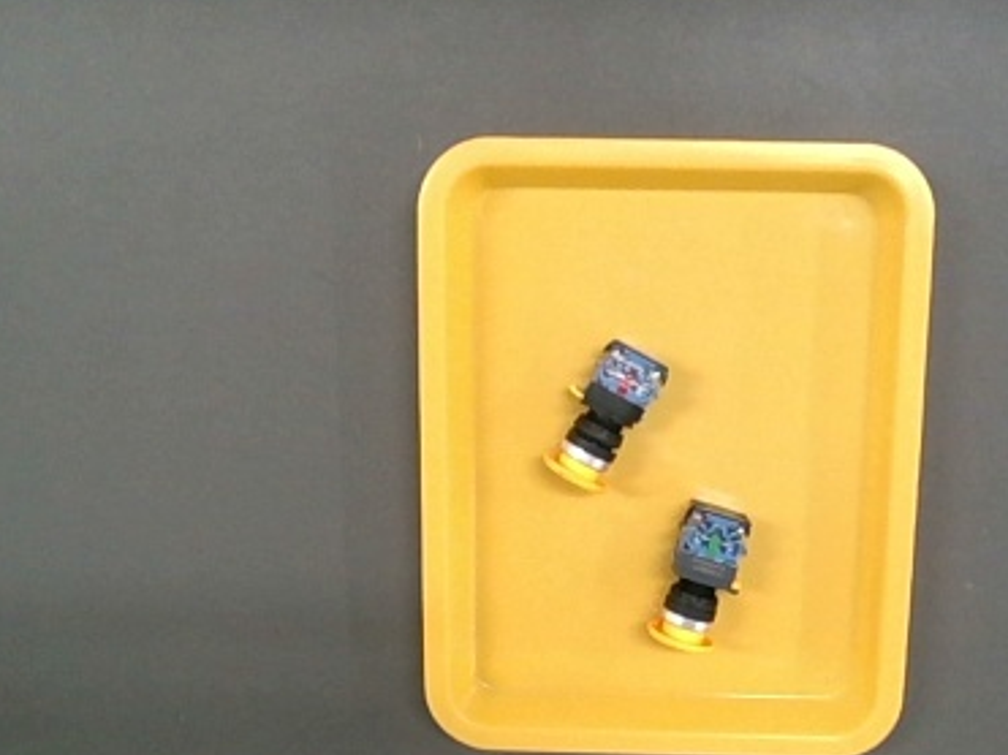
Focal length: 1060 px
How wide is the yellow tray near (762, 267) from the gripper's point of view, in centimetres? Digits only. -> 26.4
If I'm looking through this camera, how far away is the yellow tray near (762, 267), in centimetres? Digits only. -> 56.8
